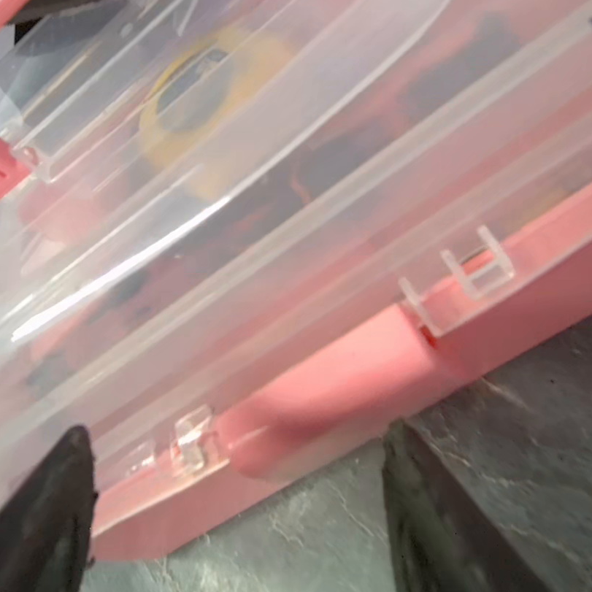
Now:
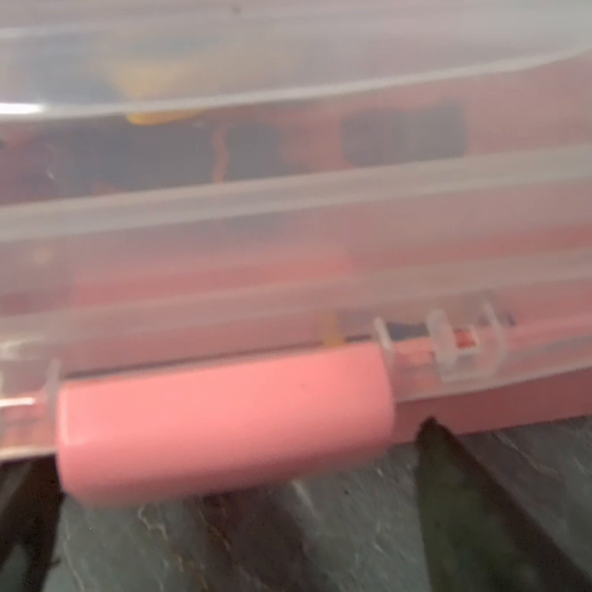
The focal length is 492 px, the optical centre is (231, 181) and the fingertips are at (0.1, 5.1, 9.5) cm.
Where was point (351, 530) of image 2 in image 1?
[569, 410]
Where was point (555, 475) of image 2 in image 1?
out of view
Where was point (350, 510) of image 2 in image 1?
[561, 394]
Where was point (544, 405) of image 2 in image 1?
out of view
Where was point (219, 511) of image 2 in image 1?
[448, 438]
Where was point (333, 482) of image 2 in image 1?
[535, 379]
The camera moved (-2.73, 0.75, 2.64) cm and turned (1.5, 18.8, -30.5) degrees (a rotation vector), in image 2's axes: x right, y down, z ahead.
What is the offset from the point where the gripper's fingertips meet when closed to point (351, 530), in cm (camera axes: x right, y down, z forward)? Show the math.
In image 1: (569, 410)
Lens distortion: small
With the camera's turn undone = (569, 410) rotated by (-1.5, -18.8, 30.5) degrees = (237, 487)
Parallax in x = 237 - 351 = -114 px
Pixels from centre = 237 - 231 = 6 px
Depth = (focal length * move right - pixels from centre * move ahead) / parallax = (492 * (-2.73) - 6 * 2.64) / (-114) = (-1343.16 - 15.84) / (-114) = -1359 / (-114) = 11.9 cm
Right of the camera ≈ 2.9 cm
Down from the camera ≈ 7.9 cm
Offset = (right, down, depth) - fingertips = (2.9, 7.9, 11.9) - (0.1, 5.1, 9.5) = (2.8, 2.8, 2.4) cm
Between the fingers? no
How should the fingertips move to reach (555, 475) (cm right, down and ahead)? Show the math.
In image 1: out of view, so can't triangulate
Depth by eye ≈ 13.5 cm
Right of the camera ≈ 8.9 cm
Down from the camera ≈ 7.6 cm
Offset = (right, down, depth) - fingertips = (8.9, 7.6, 13.5) - (0.1, 5.1, 9.5) = (8.8, 2.5, 4.0) cm
Between the fingers? no
